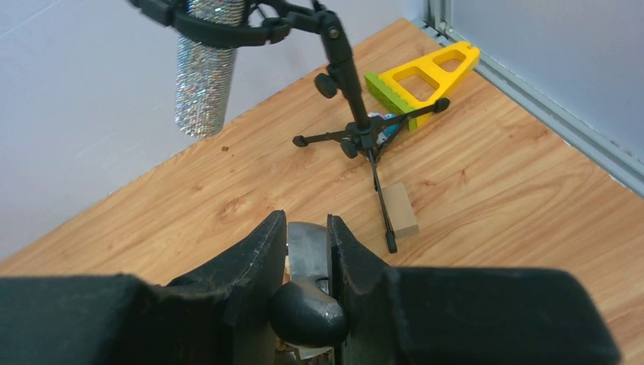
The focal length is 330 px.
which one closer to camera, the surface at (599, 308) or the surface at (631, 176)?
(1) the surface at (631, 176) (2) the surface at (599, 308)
2
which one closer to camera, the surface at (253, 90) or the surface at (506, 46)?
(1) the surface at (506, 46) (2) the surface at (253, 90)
1
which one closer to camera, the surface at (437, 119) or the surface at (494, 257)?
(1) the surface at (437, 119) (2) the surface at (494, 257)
2
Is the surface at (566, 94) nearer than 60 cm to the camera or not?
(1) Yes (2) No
1
